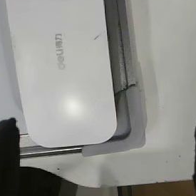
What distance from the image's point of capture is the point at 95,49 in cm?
22.1

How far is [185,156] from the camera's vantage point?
282 mm

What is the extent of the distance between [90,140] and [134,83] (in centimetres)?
5.2

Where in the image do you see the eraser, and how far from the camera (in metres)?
(60, 44), 0.222 metres

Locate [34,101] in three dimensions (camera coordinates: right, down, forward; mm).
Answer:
(-42, 2, 233)

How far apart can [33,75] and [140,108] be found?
0.082 meters

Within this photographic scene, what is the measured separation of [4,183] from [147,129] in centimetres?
18.3

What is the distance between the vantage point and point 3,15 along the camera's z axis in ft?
0.835

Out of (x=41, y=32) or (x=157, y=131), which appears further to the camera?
(x=157, y=131)

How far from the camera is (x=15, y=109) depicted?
0.272 metres

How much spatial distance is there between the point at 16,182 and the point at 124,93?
0.147 meters

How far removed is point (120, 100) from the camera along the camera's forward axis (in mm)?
258

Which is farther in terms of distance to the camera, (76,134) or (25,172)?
(25,172)

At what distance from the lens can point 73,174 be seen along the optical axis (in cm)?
29.2

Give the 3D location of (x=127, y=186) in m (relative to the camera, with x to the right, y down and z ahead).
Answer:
(0.025, 0.075, 0.306)

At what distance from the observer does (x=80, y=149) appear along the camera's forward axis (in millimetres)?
271

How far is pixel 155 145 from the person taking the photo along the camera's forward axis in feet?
0.923

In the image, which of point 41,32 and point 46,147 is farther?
point 46,147
